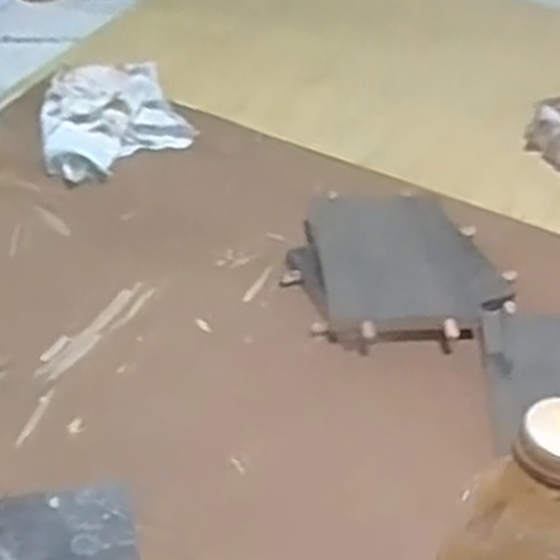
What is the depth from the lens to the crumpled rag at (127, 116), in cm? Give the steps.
Edge pixels: (39, 129), (194, 129)
Actual span across the view ≈ 15.7 cm
Apparent span = 194 − 39 = 155 px
Focal length ≈ 930 px
Depth = focal length × actual span ÷ apparent span = 930 × 15.7 ÷ 155 = 94.2 cm
